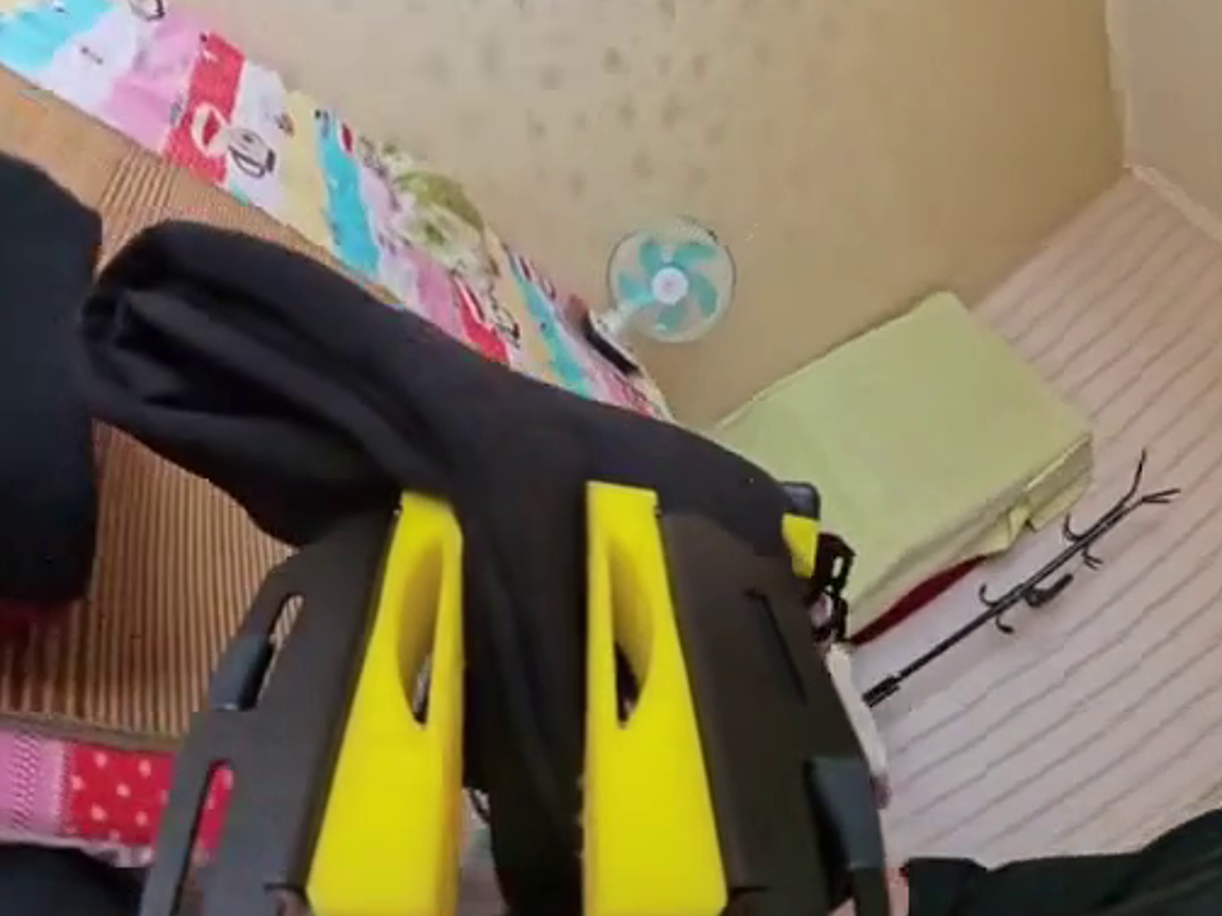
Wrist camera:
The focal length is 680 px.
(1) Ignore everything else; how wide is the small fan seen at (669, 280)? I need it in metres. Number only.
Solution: 0.39
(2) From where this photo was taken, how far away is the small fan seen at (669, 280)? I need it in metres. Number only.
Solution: 2.01
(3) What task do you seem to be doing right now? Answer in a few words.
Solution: Picking up dark clothing or fabric
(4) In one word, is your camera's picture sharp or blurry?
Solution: Blurry
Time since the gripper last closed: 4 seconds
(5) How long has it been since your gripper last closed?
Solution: It has been 4 seconds since my gripper last closed.
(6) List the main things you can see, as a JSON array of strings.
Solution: ["black and yellow gripper", "dark fabric", "brown striped mat", "colourful patterned bedding", "fan", "light green box-shaped object", "black rack with hooks", "wall", "striped floor"]
